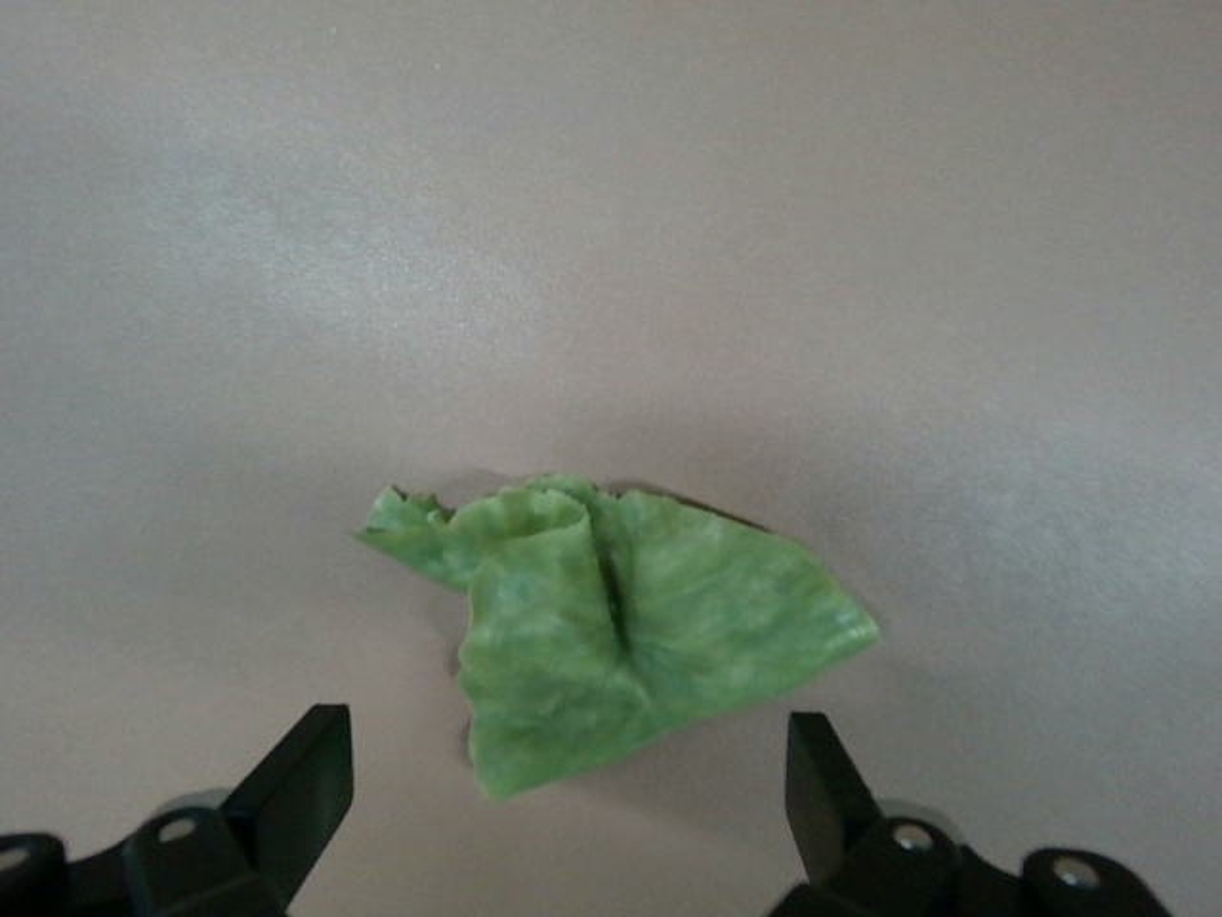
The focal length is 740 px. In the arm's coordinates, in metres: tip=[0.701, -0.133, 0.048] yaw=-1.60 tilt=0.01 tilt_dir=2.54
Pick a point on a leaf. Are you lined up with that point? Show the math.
Leaf: at (631, 631)
Going straight down, the gripper lands at: (580, 676)
Gap right in the image ≈ 0.015 m
Gap up in the image ≈ 0.011 m
Image right, in the arm's axes = (cos(yaw), sin(yaw)) = (cos(-1.60), sin(-1.60)) = (-0.029, -1.000)
Image up, in the arm's axes = (-sin(yaw), cos(yaw)) = (1.000, -0.029)
Move = gap right × image right + gap up × image up = 0.015 × (-0.029, -1.000) + 0.011 × (1.000, -0.029) = (0.011, -0.015) m
New position = tip + move = (0.701, -0.133) + (0.011, -0.015) = (0.712, -0.148) m
Length of the move = √(0.011² + (-0.015)²) = 0.019 m
Lined up (within 0.02 m)? 0.019 < 0.02, so yes
